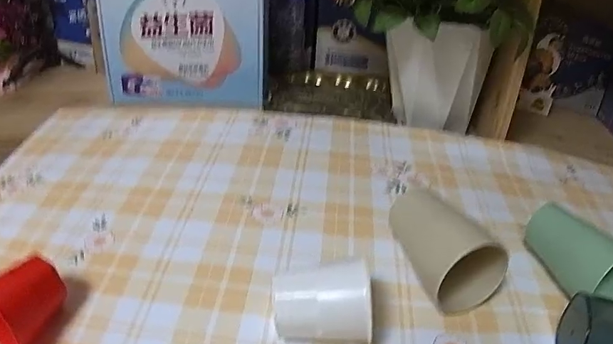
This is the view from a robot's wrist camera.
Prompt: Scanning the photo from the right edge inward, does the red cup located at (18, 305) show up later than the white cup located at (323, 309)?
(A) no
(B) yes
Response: (B)

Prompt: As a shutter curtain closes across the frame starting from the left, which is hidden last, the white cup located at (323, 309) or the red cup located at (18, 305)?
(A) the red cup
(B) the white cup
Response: (B)

